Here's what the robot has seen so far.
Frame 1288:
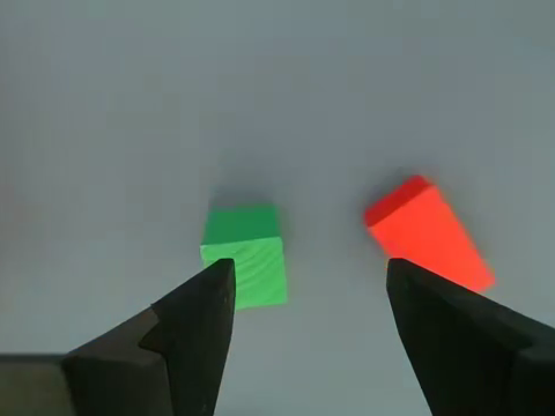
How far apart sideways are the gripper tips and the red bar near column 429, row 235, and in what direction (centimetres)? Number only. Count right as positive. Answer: 6.0
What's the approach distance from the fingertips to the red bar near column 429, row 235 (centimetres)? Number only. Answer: 6.0
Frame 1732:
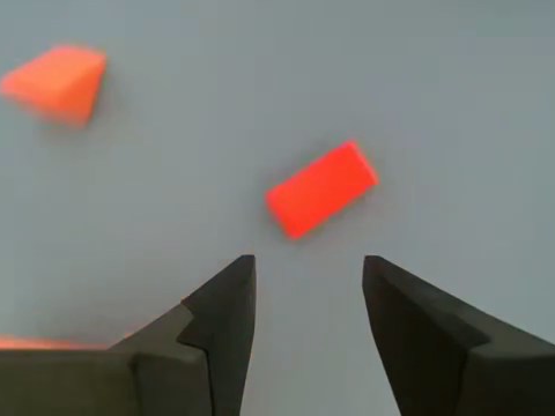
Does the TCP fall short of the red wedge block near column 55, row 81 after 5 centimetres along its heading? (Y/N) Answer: Y
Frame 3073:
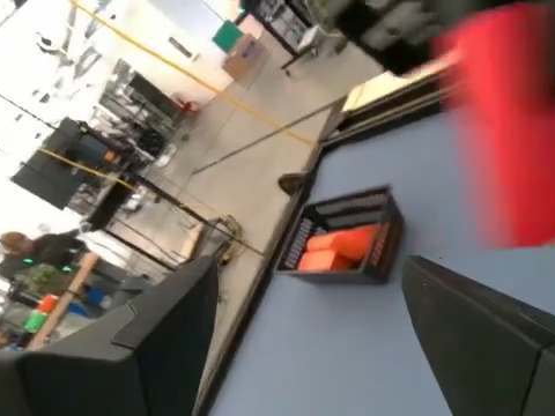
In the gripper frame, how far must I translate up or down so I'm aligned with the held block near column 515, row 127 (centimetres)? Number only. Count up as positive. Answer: 4.2
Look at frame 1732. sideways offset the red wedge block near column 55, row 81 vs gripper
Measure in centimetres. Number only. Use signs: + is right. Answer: -12.3
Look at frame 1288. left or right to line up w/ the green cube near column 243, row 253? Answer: left
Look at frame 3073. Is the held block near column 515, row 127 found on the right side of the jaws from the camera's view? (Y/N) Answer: Y
